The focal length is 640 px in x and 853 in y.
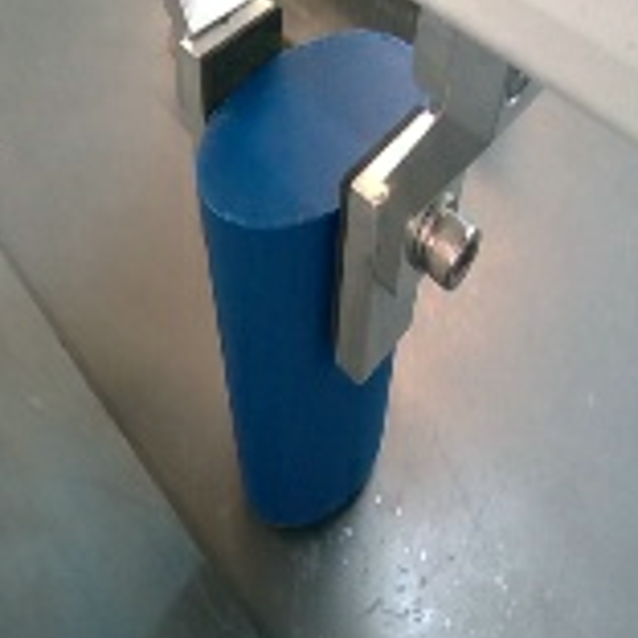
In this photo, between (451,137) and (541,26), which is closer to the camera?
(541,26)

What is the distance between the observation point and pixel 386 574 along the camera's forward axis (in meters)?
0.198

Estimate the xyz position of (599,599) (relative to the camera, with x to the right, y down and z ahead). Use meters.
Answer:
(0.086, 0.065, 0.196)

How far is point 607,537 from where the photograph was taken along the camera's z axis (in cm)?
20.6

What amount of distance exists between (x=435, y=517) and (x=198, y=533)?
0.077 m

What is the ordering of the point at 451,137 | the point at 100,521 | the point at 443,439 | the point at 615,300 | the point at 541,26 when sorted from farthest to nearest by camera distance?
the point at 615,300 → the point at 443,439 → the point at 100,521 → the point at 451,137 → the point at 541,26

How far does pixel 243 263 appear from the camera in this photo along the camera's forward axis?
4.79 inches

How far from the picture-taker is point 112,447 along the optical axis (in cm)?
19.6

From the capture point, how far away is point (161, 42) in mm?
319

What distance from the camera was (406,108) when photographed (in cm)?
13.3

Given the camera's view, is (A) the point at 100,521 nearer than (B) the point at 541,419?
Yes

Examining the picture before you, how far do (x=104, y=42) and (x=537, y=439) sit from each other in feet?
0.806

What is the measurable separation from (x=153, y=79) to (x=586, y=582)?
243 millimetres

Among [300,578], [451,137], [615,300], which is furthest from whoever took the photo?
[615,300]

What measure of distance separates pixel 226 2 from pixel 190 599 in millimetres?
114

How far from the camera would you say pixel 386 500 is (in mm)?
209

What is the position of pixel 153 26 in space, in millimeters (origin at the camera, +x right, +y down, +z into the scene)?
(-84, -110, 325)

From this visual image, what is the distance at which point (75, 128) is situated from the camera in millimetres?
290

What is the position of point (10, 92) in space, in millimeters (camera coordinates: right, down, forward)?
(-148, -82, 301)

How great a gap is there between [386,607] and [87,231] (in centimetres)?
16.5

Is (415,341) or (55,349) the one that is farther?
(415,341)

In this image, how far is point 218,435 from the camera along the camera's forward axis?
219 mm

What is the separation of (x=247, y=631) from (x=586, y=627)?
102 mm
